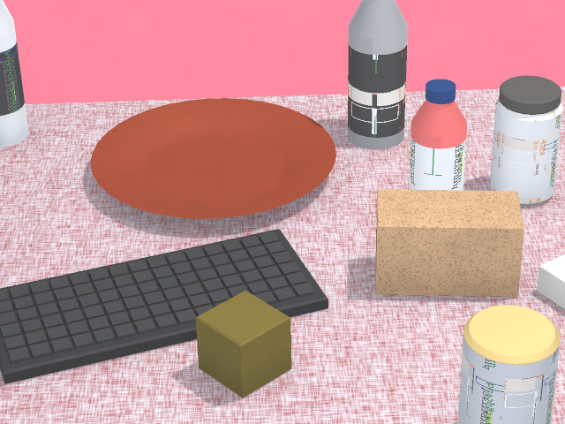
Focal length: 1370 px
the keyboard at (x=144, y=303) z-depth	1.26 m
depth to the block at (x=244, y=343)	1.14 m
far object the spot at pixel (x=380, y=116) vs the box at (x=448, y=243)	the spot at pixel (x=380, y=116)
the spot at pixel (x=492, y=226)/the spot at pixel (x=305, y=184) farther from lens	the spot at pixel (x=305, y=184)
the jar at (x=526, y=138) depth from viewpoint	1.38 m
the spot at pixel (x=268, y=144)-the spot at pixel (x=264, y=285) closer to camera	the spot at pixel (x=264, y=285)
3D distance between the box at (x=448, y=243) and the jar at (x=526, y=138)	0.18 m
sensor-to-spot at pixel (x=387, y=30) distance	1.46 m
